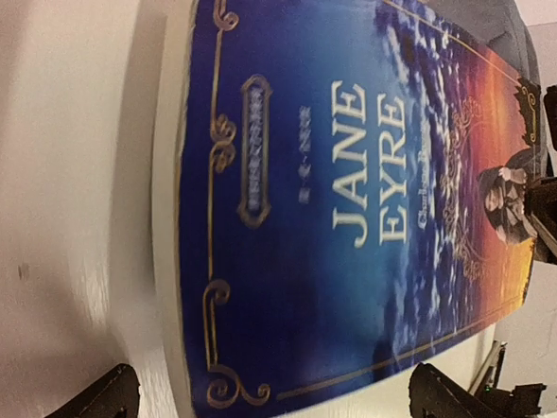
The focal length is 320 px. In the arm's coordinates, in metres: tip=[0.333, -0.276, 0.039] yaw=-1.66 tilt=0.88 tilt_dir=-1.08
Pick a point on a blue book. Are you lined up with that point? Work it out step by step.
Blue book: pixel (343, 232)
Going straight down, the gripper lands at: (278, 383)
Error right in the picture ≈ 0.008 m
Error up in the picture ≈ 0.049 m
Picture right, in the arm's axes = (cos(yaw), sin(yaw)) = (cos(-1.66), sin(-1.66)) = (-0.089, -0.996)
Picture up, in the arm's axes = (-sin(yaw), cos(yaw)) = (0.996, -0.089)
Move = error right · picture right + error up · picture up = 0.008 · (-0.089, -0.996) + 0.049 · (0.996, -0.089) = (0.048, -0.012) m
Goal = tip + move = (0.333, -0.276) + (0.048, -0.012) = (0.381, -0.288) m
Length of the move = √(0.048² + (-0.012)²) = 0.049 m
Lined up (within 0.02 m)? 0.049 ≥ 0.02, so no
